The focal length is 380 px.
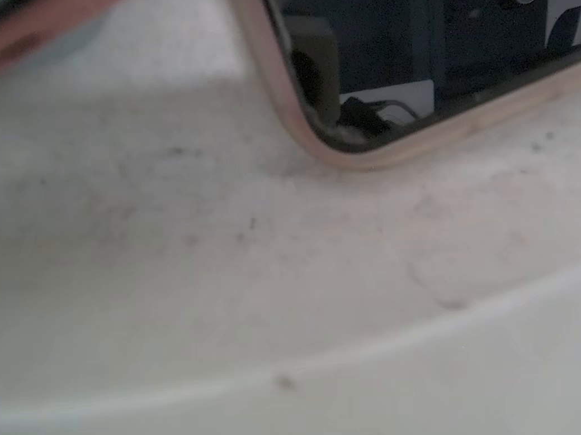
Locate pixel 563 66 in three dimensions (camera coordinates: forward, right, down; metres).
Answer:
(0.069, 0.052, -0.026)

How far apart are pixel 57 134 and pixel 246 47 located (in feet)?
0.121

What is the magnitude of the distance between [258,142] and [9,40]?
3.9cm

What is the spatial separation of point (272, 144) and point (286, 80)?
0.48 inches

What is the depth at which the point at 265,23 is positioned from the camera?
0.209 ft

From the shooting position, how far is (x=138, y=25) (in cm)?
6.6

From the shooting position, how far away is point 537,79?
69 millimetres

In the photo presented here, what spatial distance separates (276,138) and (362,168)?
0.69 inches

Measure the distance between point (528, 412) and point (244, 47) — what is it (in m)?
0.107

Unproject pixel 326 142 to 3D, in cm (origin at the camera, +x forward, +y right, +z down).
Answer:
(7.1, 0.7, -1.3)

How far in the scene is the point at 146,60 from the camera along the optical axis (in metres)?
0.067

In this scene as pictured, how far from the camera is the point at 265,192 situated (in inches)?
3.04

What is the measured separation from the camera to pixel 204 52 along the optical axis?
6.8 cm

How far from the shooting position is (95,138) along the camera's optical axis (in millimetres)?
71

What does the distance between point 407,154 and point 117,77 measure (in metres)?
0.054

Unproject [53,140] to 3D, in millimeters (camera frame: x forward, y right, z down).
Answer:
(71, -42, -13)

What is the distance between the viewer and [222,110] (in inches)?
2.80

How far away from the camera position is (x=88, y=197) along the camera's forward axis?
74 millimetres
